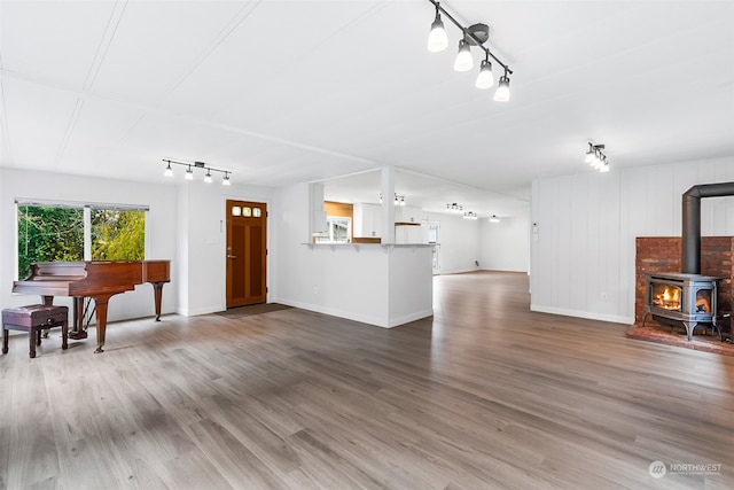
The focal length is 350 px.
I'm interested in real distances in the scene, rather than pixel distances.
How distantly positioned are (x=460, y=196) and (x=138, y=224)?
670cm

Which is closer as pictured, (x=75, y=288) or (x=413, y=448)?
(x=413, y=448)

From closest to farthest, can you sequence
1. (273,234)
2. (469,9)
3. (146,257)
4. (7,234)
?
1. (469,9)
2. (7,234)
3. (146,257)
4. (273,234)

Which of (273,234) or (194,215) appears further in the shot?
(273,234)

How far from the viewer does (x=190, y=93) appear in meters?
2.53

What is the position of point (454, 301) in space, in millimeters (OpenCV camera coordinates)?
(1837, 1177, 7230)

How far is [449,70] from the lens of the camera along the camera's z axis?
2.21 meters

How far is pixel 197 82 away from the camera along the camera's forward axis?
2.36 m

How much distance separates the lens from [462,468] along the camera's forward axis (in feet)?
6.19

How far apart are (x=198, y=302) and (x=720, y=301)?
7.66 m

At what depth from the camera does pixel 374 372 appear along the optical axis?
3.28m

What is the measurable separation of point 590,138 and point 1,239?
7.53 m

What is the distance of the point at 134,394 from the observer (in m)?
2.83

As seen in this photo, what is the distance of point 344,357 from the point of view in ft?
12.2

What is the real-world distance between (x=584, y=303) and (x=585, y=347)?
186 cm

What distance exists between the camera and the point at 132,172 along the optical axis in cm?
519

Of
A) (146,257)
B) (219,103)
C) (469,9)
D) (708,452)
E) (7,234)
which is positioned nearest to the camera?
(469,9)

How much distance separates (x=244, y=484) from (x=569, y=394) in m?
2.48

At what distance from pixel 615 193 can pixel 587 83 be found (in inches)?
147

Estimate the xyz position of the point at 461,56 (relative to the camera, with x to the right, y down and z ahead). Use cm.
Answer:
(44, -88, 162)

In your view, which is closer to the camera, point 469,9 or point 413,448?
point 469,9

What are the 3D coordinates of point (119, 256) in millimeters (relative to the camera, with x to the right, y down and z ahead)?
(-4138, 192, 5781)

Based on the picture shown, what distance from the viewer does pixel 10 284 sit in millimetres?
4809
